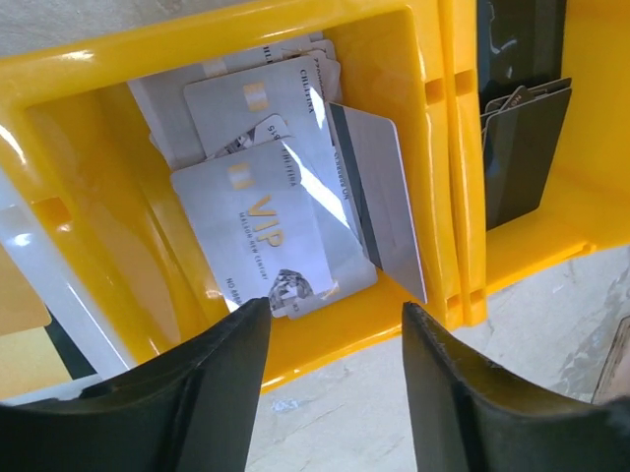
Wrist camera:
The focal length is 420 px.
Query: How far does the camera sit from the yellow bin seen at (22, 108)?
Result: Close to 102 mm.
Query: Distance from camera: which is greater, the point at (49, 136) or the credit cards seen at (272, 221)?
Result: Farther: the credit cards seen at (272, 221)
Query: ok so the point at (257, 311) and the point at (234, 282), which one is further away from the camera in this shot
Result: I think the point at (234, 282).
Query: quick q: the point at (595, 59) under 450 mm from the cam? Reply YES or NO.
Result: YES
Query: Could you estimate how far the point at (261, 146) is from the camera?
Result: Looks like 184 mm.
Query: Guess how far the point at (313, 91) is from the lens.
Result: Maybe 182 mm.
Query: Less than 500 mm between the lens and the point at (45, 393)? Reply YES or NO.
Result: YES
Query: Tell me how far it is between the credit cards seen at (272, 221) and the yellow bin seen at (22, 108).
Result: Around 112 mm, point to point.
